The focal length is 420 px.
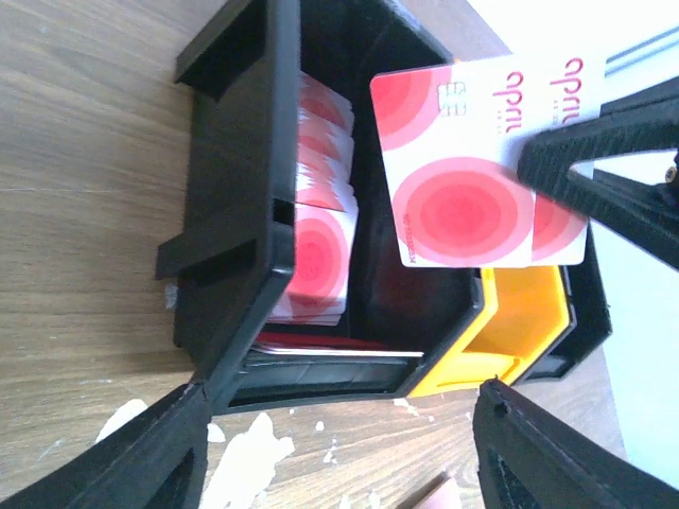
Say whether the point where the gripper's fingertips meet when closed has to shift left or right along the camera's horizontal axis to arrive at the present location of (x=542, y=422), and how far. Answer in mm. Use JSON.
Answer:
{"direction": "right", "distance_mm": 34}

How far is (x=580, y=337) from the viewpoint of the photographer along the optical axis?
14.34 inches

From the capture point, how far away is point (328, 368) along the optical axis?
15.8cm

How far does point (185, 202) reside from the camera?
0.591ft

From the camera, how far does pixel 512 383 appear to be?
29.2 cm

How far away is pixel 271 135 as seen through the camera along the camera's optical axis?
0.387 ft

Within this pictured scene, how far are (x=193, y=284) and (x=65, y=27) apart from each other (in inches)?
4.42

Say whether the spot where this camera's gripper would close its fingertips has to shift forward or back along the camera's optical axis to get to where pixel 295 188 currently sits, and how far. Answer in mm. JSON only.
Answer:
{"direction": "forward", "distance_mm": 24}

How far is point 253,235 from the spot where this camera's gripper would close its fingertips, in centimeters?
5.1

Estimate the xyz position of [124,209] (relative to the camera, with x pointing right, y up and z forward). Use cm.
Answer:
(-8.3, 1.9, 16.1)

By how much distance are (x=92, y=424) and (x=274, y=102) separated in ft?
0.397

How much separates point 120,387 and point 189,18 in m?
0.173

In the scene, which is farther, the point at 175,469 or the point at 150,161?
the point at 150,161

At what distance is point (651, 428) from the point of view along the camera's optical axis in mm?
610

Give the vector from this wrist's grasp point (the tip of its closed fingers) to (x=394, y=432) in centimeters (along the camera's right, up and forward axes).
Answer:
(3.2, -6.8, 15.0)

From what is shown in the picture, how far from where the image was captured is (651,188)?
0.513 feet

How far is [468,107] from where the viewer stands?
0.138 m

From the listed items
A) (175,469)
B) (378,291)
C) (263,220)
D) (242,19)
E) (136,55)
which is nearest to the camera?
(175,469)

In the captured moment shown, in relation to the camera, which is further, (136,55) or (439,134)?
(136,55)

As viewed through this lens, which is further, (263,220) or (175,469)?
(263,220)

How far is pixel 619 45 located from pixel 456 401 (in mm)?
683

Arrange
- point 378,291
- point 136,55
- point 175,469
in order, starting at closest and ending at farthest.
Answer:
point 175,469 → point 136,55 → point 378,291

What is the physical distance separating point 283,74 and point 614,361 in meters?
0.724

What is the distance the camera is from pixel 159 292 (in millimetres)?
164

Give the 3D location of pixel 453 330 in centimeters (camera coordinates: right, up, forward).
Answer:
(5.3, -3.3, 19.0)

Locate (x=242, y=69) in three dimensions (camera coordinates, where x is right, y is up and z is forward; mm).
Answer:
(-36, 72, 158)

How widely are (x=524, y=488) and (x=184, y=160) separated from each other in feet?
0.564
